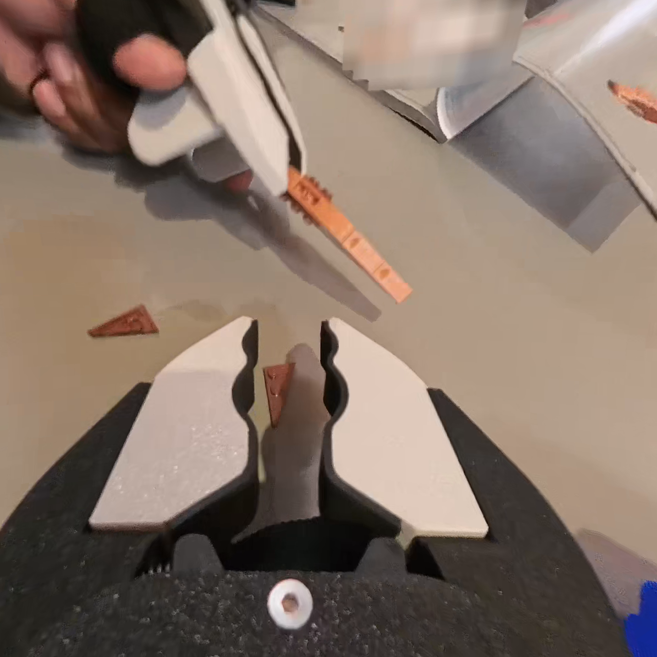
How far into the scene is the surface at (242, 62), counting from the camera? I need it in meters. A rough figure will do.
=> About 0.14 m
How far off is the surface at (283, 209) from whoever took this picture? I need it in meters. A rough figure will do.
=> About 0.22 m
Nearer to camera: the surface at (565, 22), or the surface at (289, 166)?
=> The surface at (289, 166)
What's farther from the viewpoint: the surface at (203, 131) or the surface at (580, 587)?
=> The surface at (203, 131)
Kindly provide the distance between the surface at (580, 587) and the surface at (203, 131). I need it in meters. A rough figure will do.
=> About 0.17 m
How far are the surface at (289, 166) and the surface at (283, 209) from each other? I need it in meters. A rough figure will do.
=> About 0.06 m
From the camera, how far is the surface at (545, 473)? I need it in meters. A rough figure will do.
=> About 0.18 m
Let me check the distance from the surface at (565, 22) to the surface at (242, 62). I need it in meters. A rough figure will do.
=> About 0.21 m
